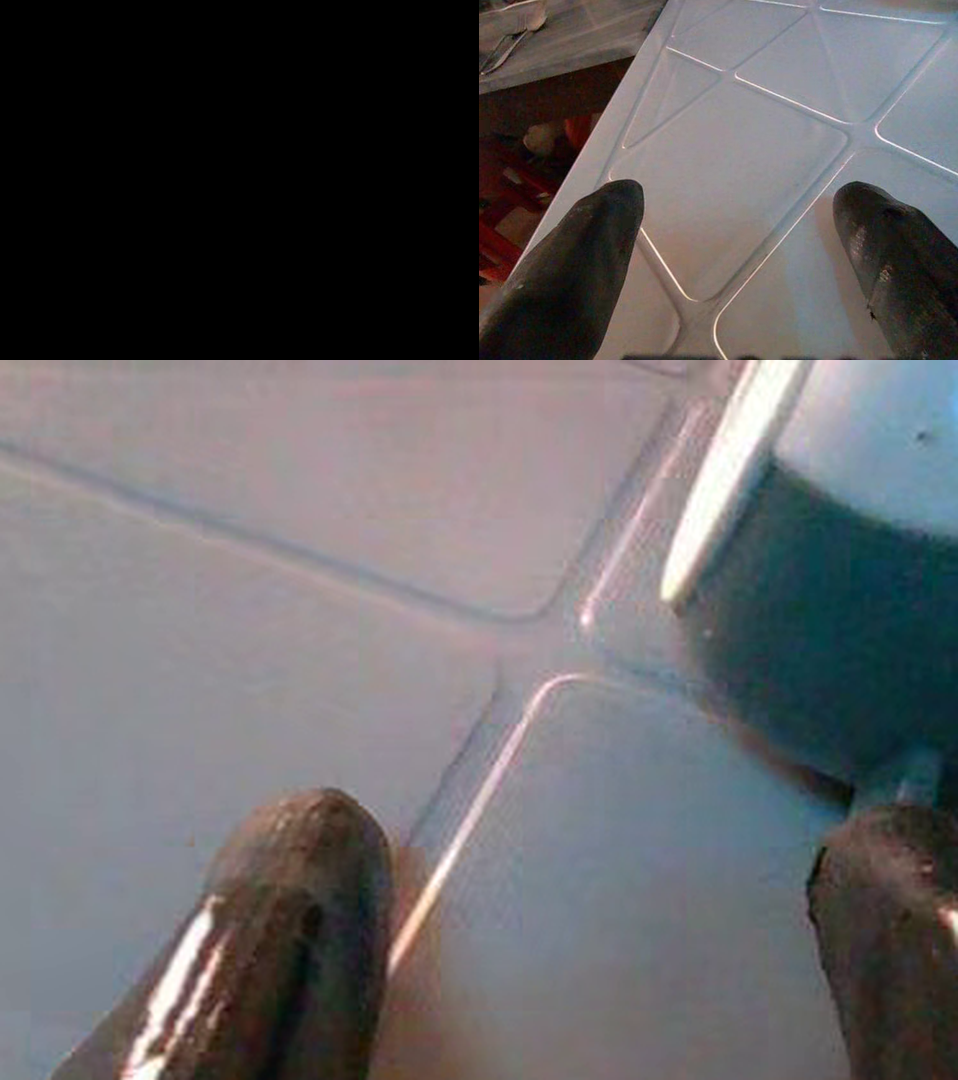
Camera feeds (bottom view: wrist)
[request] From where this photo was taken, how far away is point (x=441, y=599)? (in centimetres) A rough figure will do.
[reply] Around 14cm.
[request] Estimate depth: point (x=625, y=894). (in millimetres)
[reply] Point (x=625, y=894) sits about 112mm away.
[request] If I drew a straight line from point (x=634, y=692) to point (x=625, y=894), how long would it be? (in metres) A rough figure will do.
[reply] Straight line: 0.03m.
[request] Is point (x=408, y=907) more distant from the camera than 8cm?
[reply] yes
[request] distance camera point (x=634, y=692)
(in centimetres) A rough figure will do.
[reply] Looks like 14cm.
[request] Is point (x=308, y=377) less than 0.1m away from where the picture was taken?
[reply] no
